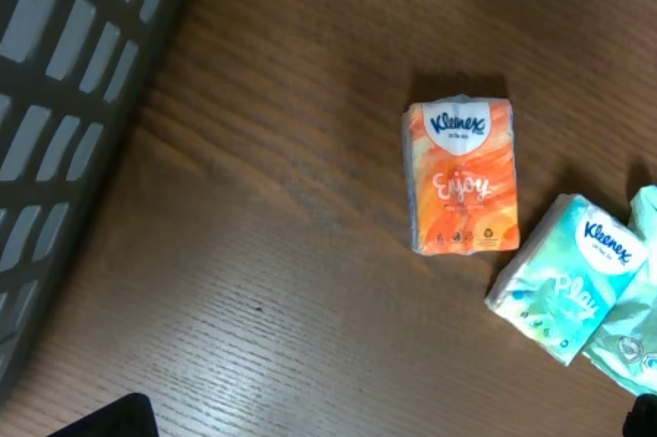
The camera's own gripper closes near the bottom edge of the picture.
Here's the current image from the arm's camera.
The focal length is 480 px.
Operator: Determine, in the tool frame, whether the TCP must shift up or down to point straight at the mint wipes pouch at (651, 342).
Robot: down
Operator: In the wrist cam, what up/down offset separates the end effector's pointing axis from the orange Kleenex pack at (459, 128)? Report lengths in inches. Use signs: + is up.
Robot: 1.0
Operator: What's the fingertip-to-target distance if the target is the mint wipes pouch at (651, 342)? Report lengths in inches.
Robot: 8.2
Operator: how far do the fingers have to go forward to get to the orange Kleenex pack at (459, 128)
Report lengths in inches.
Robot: 6.4
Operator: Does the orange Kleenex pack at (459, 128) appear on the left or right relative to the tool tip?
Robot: right
